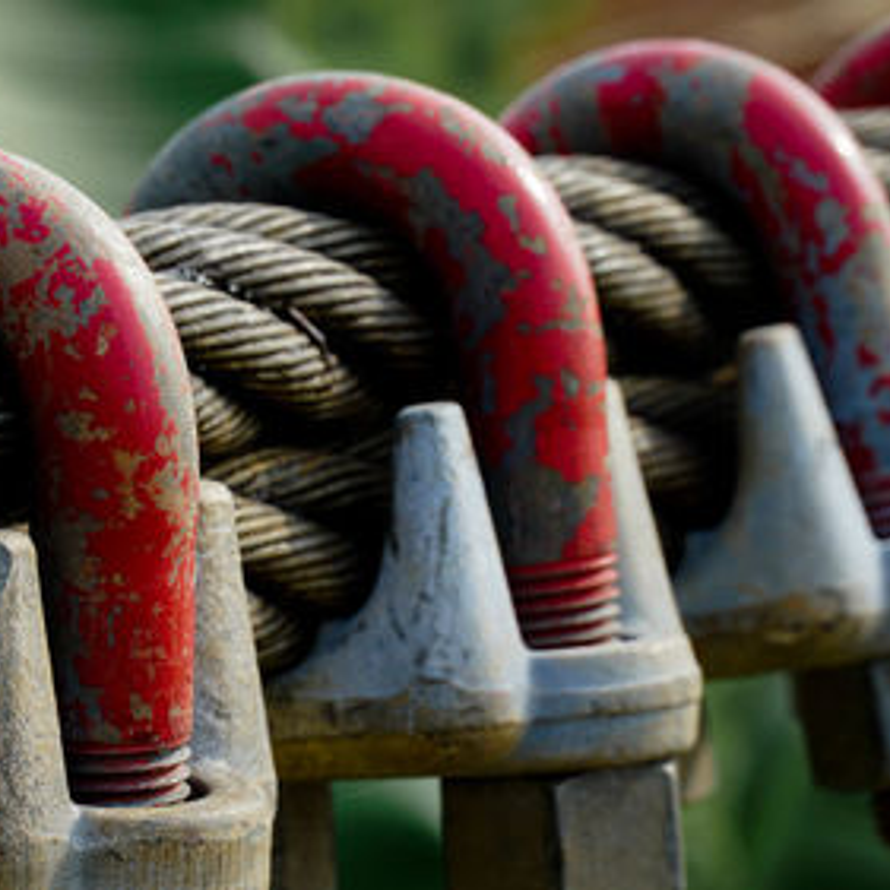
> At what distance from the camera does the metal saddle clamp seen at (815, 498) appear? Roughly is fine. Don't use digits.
twenty-one inches
